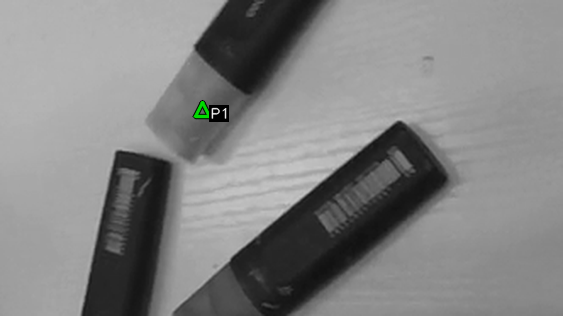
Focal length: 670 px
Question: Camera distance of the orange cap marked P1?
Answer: ~0.230 m

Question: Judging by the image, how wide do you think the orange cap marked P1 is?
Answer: ~0.031 m

